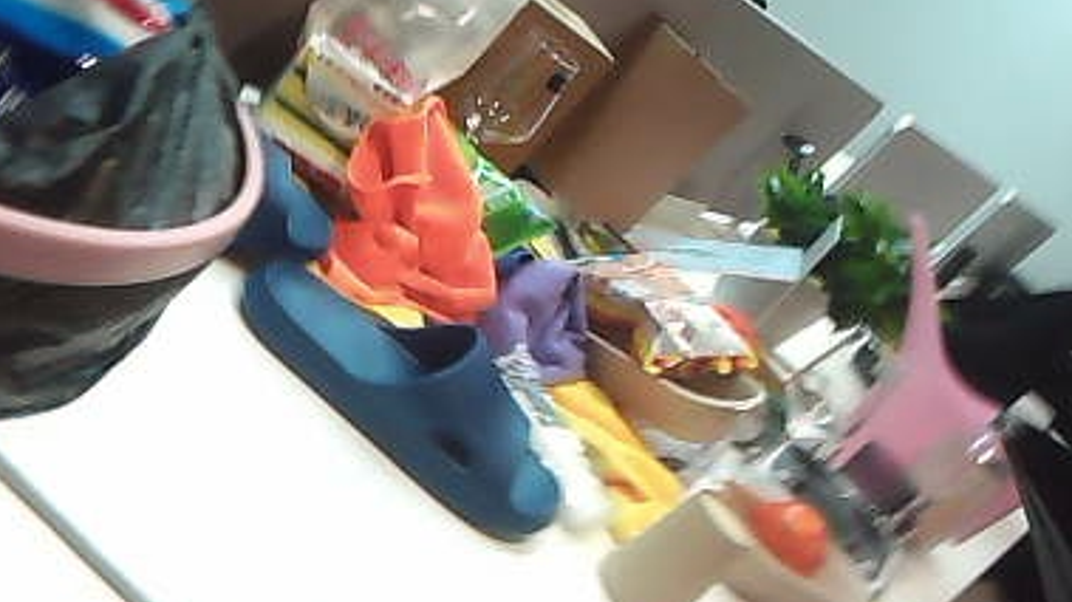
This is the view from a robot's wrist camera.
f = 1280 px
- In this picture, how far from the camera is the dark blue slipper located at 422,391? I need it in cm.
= 86.8
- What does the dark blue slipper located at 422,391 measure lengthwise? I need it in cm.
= 26.1
